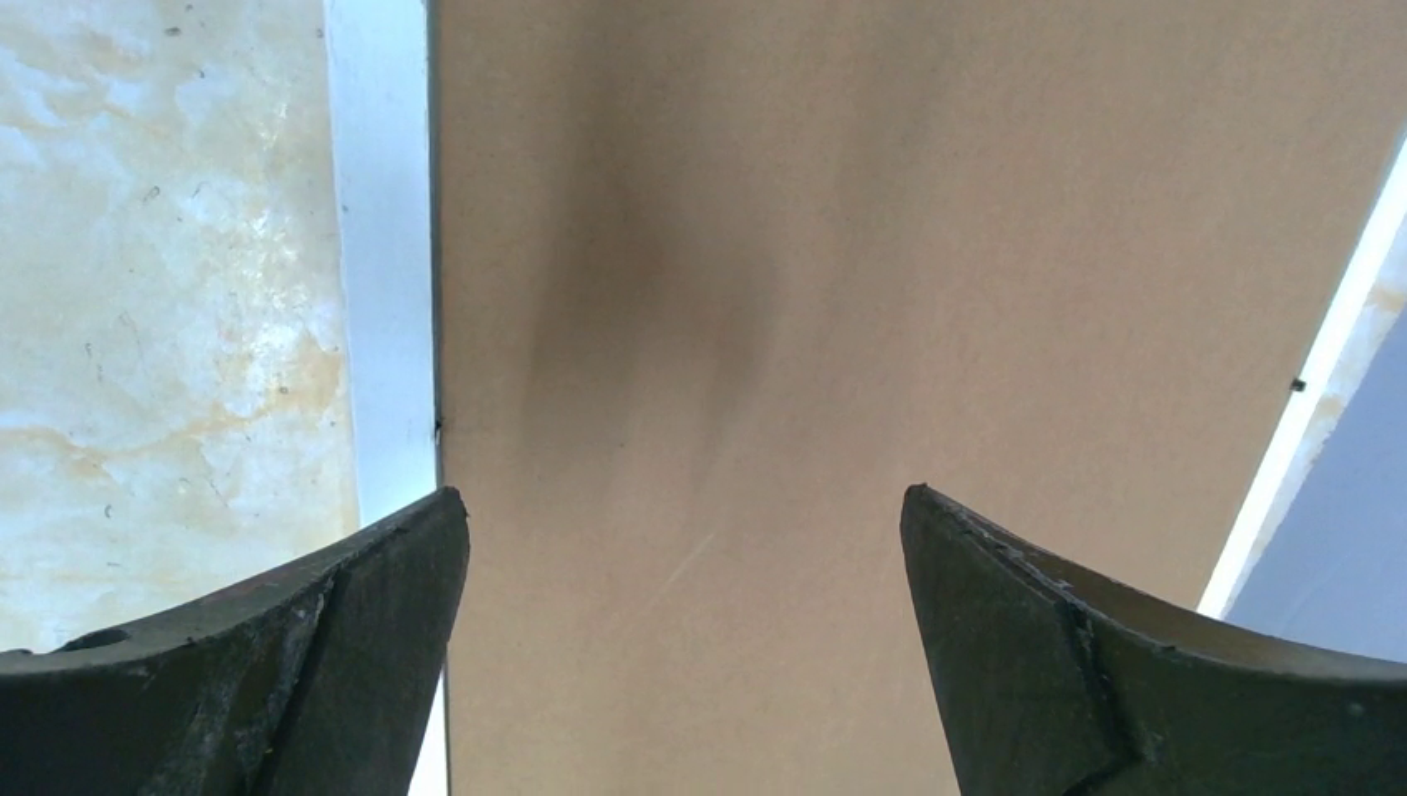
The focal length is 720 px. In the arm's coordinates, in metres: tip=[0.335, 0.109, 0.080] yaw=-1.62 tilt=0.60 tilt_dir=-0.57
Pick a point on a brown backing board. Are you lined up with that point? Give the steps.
Brown backing board: at (871, 247)
Spot straight below the gripper: (618, 404)
Error right in the image ≈ 0.076 m
Error up in the image ≈ 0.041 m
Image right, in the arm's axes = (cos(yaw), sin(yaw)) = (cos(-1.62), sin(-1.62)) = (-0.049, -0.999)
Image up, in the arm's axes = (-sin(yaw), cos(yaw)) = (0.999, -0.049)
Move = error right × image right + error up × image up = 0.076 × (-0.049, -0.999) + 0.041 × (0.999, -0.049) = (0.037, -0.078) m
Target = tip + move = (0.335, 0.109) + (0.037, -0.078) = (0.372, 0.031) m
Distance to move = √(0.037² + (-0.078)²) = 0.086 m
Lined up (within 0.02 m)? 0.086 ≥ 0.02, so no
